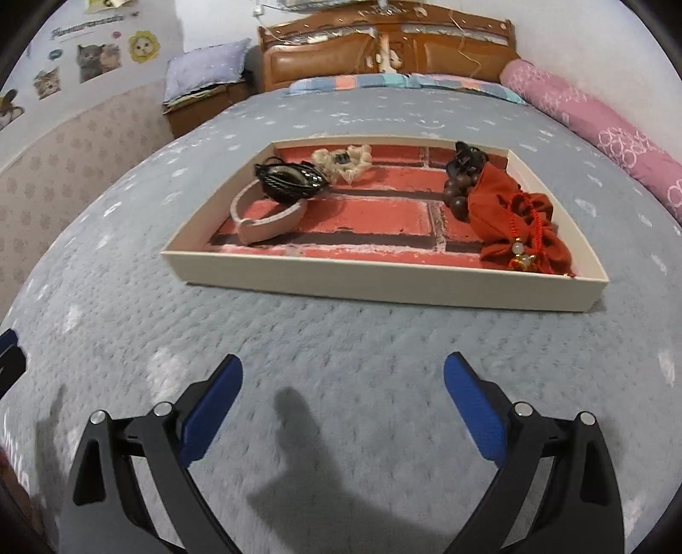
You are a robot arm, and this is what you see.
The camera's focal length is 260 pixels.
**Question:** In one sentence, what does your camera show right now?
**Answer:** A shallow cream-sided tray holding a few small accessories sits on a grey bedspread, with my two gripper fingers in the foreground.

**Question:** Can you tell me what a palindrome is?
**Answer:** A palindrome is a word or phrase that reads the same forwards and backwards, such as 'level'.

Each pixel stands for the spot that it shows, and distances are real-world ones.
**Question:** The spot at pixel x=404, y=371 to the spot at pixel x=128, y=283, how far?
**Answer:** About 264 millimetres, straight-line.

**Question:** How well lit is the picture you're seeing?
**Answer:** Fairly bright, with soft shadows

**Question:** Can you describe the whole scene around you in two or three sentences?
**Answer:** I'm looking across a bed with a grey quilted cover and a brown headboard at the far end. A shallow tray with a red brick-patterned base rests on the bed, holding a pale band, a dark coiled item, a cream scrunchie-like piece, some dark beads and a red cloth pouch. Animal pictures decorate the wall on the left, and a pink patterned cushion or bolster lies along the right side.

